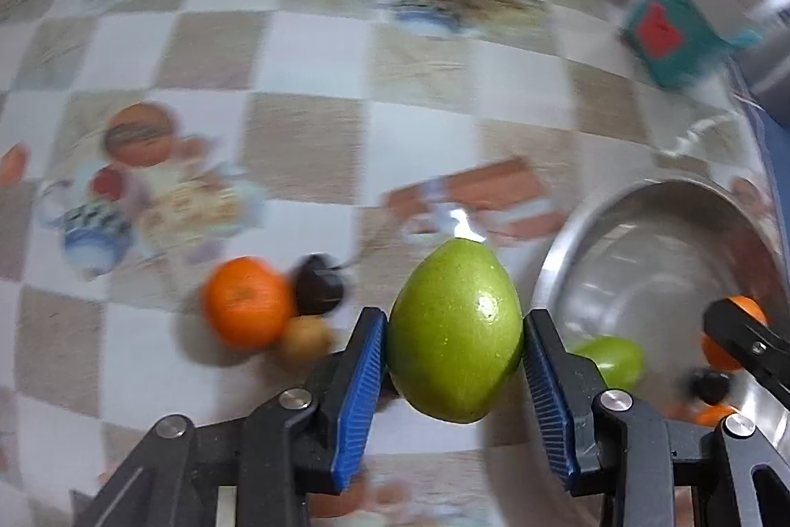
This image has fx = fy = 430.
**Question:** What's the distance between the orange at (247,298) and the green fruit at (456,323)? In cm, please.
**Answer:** 9.8 cm

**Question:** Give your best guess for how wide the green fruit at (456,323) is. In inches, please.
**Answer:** 1.5 in

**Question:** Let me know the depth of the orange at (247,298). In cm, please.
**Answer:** 15.7 cm

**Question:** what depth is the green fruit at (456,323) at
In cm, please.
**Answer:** 10.6 cm

